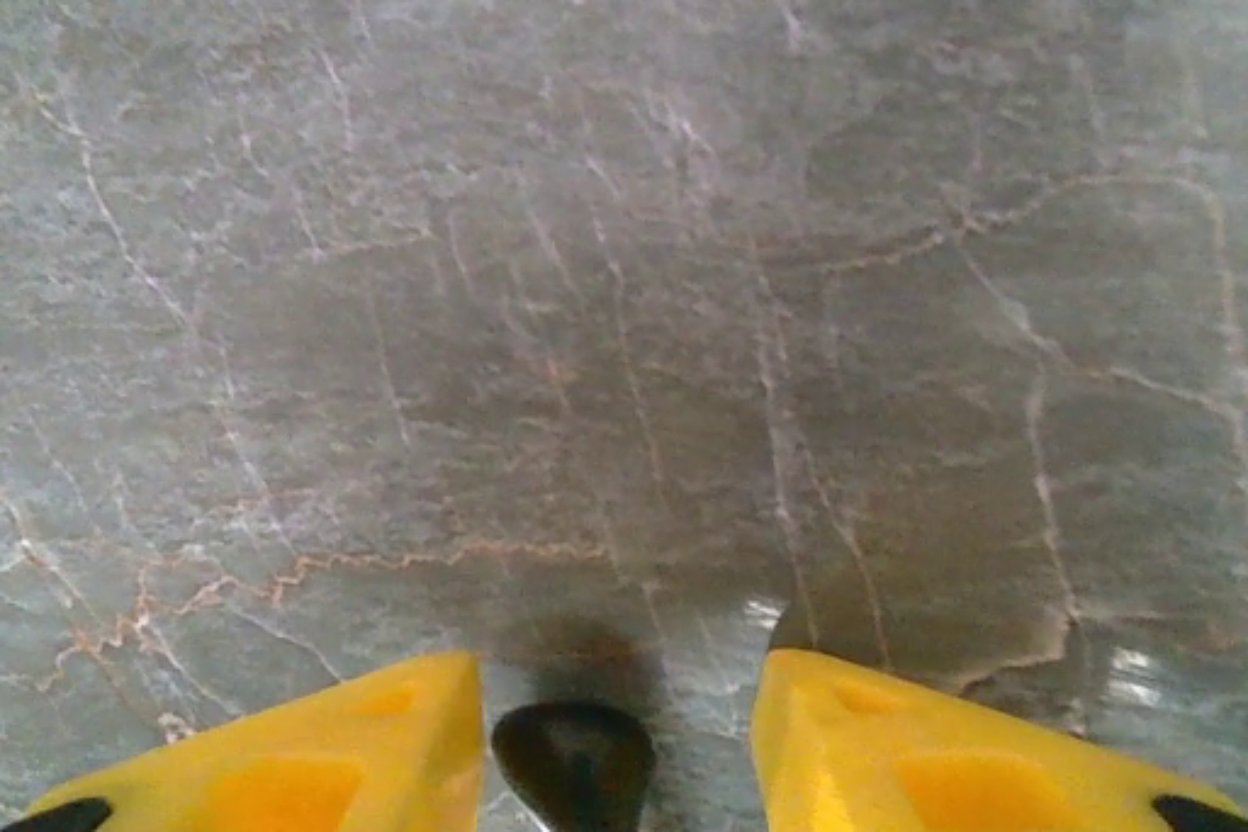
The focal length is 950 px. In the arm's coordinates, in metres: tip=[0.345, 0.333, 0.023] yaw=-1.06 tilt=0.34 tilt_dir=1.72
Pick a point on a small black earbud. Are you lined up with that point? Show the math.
Small black earbud: at (589, 779)
Spot straight below the gripper: (636, 675)
Offset right in the image ≈ -0.003 m
Offset up in the image ≈ -0.009 m
Image right, in the arm's axes = (cos(yaw), sin(yaw)) = (cos(-1.06), sin(-1.06)) = (0.489, -0.872)
Image up, in the arm's axes = (-sin(yaw), cos(yaw)) = (0.872, 0.489)
Move = offset right · image right + offset up · image up = -0.003 · (0.489, -0.872) + (-0.009) · (0.872, 0.489) = (-0.009, -0.002) m
Target = tip + move = (0.345, 0.333) + (-0.009, -0.002) = (0.336, 0.331) m
Distance to move = √((-0.009)² + (-0.002)²) = 0.009 m
Lined up (within 0.02 m)? 0.009 < 0.02, so yes
